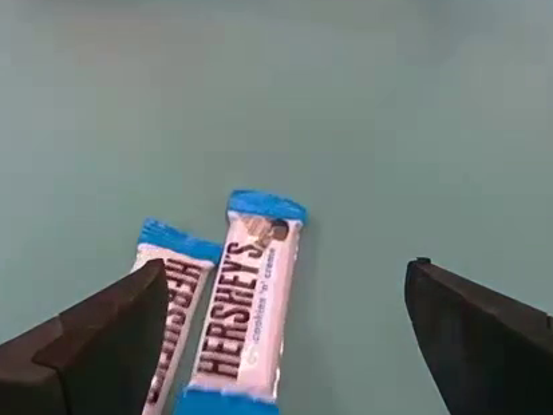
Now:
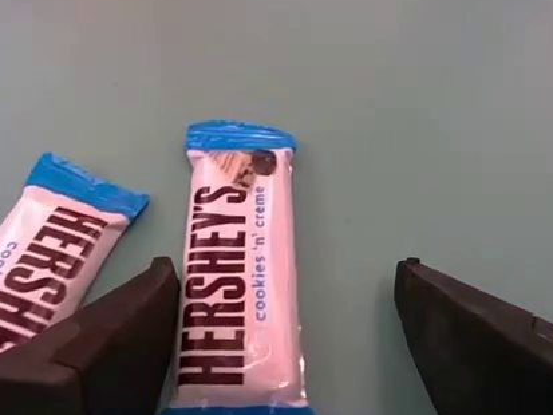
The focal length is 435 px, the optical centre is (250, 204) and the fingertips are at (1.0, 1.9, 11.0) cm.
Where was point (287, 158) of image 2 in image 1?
[296, 229]
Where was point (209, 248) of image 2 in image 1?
[231, 286]
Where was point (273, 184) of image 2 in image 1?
[282, 247]
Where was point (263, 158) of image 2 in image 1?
[279, 227]
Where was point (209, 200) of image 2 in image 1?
[236, 252]
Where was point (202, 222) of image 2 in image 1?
[229, 267]
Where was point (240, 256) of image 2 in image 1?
[250, 295]
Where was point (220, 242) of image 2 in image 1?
[238, 284]
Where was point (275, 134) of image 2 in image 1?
[293, 207]
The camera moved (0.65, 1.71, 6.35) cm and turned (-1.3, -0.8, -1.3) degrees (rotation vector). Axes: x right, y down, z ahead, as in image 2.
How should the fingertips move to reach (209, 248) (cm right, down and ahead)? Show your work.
Same point in image 1: (231, 286)
Lens distortion: small
Without the rotation = (231, 286) rotated by (1.3, 0.8, 1.3) degrees = (235, 275)
Shift in y = 275 - 248 = 27 px
Pixels from centre = 275 - 204 = 71 px
Depth = (focal length * move down - pixels from centre * move ahead) / shift = (435 * 1.71 - 71 * 6.35) / 27 = (743.85 - 450.85) / 27 = 293 / 27 = 10.9 cm
Right of the camera = (x - centre x) * depth / focal length = (209 - 250) * 10.9 / 435 = -1.0 cm
Down from the camera = (y - centre y) * depth / focal length = (248 - 204) * 10.9 / 435 = 1.1 cm
From the fingertips = (right, down, depth) - fingertips = (-1.0, 1.1, 10.9) - (1.0, 1.9, 11.0) = (-2.0, -0.8, -0.1) cm
Between the fingers? maybe
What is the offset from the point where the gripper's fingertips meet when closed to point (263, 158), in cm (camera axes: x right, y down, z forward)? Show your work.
Same point in image 1: (279, 227)
Lens distortion: small
Without the rotation = (279, 227) rotated by (1.3, 0.8, 1.3) degrees = (285, 218)
Shift in y = 218 - 158 = 60 px
Pixels from centre = 218 - 204 = 14 px
Depth = (focal length * move down - pixels from centre * move ahead) / shift = (435 * 1.71 - 14 * 6.35) / 60 = (743.85 - 88.9) / 60 = 654.95 / 60 = 10.9 cm
Right of the camera = (x - centre x) * depth / focal length = (263 - 250) * 10.9 / 435 = 0.3 cm
Down from the camera = (y - centre y) * depth / focal length = (158 - 204) * 10.9 / 435 = -1.2 cm
From the fingertips = (right, down, depth) - fingertips = (0.3, -1.2, 10.9) - (1.0, 1.9, 11.0) = (-0.7, -3.1, -0.1) cm
Between the fingers? no
